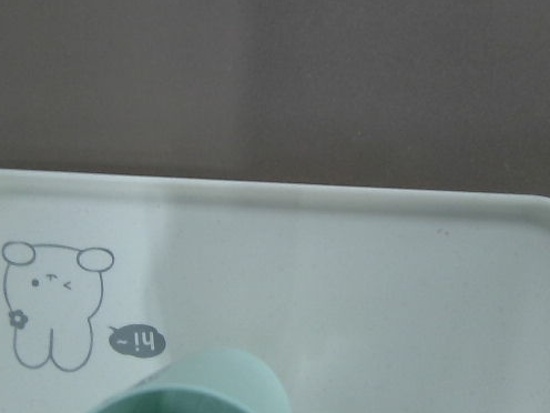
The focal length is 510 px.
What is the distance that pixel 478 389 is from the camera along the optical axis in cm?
23.0

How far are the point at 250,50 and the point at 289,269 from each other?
0.350 ft

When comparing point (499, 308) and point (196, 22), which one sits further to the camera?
point (196, 22)

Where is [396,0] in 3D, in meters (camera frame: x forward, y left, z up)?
(0.241, -0.056, 0.095)

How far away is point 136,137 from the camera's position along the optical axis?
0.254 m

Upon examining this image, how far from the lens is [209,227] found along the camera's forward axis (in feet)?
0.804

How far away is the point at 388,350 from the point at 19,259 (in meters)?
0.187

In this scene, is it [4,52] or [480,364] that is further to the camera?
[4,52]

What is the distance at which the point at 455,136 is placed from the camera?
0.237 m

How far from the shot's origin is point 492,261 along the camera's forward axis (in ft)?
0.755

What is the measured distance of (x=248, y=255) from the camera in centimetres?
24.3

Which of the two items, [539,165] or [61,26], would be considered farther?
[61,26]

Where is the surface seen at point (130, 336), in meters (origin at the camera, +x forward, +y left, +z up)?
(0.249, 0.071, -0.064)

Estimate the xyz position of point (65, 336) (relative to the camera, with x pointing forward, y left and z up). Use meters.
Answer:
(0.252, 0.105, -0.066)

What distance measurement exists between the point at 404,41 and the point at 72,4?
0.544 feet

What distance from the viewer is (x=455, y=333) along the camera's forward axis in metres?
0.231

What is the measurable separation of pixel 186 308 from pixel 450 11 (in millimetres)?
185

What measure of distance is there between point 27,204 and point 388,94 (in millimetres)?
186

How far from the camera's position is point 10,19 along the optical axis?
0.263 metres

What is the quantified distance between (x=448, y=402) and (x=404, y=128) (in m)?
0.126

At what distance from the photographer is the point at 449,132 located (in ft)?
0.777
